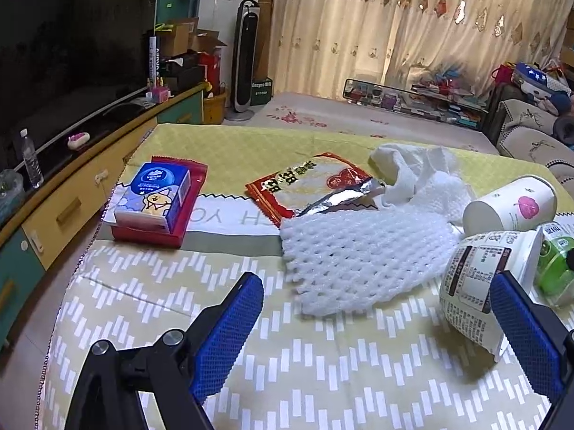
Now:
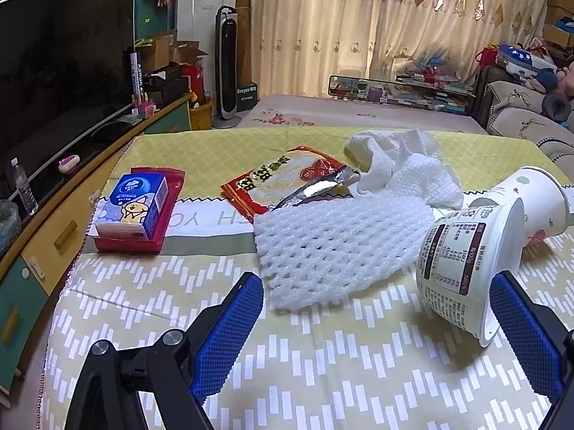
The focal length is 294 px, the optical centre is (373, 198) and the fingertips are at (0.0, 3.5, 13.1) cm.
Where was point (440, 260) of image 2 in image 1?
[466, 280]
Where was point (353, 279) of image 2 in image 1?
[378, 291]
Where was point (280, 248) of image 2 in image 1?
[308, 254]
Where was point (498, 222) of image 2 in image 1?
[523, 249]
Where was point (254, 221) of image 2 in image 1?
[281, 224]
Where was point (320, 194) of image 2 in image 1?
[345, 203]
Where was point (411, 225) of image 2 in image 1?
[434, 241]
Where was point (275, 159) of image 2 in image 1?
[302, 163]
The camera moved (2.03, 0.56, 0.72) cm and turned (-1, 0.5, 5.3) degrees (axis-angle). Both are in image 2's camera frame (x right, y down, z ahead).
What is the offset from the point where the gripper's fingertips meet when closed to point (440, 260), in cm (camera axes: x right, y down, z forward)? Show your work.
In image 1: (466, 280)
Lens distortion: too large to triangulate
Depth ≈ 15.5 cm
Right of the camera ≈ 3.7 cm
Down from the camera ≈ 3.4 cm
Offset = (right, down, depth) − fingertips = (3.7, 3.4, 15.5) − (0.0, 3.5, 13.1) = (3.7, -0.1, 2.4) cm
If I closed now, would that point be between the fingertips? no
